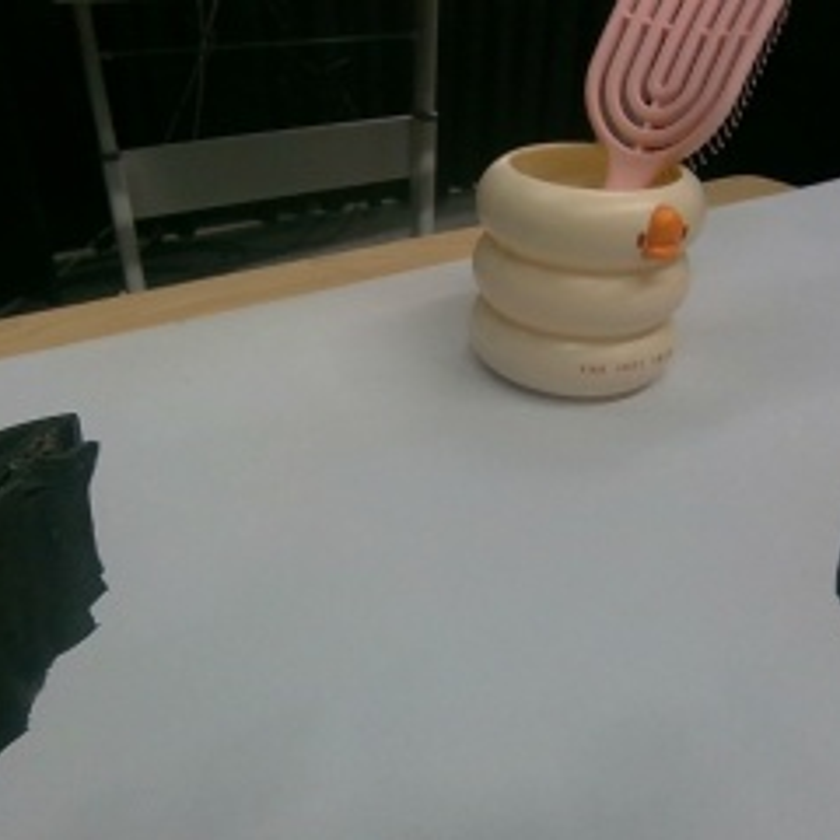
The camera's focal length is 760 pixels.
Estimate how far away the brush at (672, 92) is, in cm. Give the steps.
Actual span ≈ 6.7 cm
Endpoints: (586, 92), (743, 92)
Apparent span = 743 - 586 = 157 px
Depth = focal length * actual span / apparent span = 760 * 6.7 / 157 = 32.4 cm
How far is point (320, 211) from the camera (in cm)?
231.7
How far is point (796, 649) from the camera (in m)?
0.24
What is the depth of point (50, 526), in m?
0.08
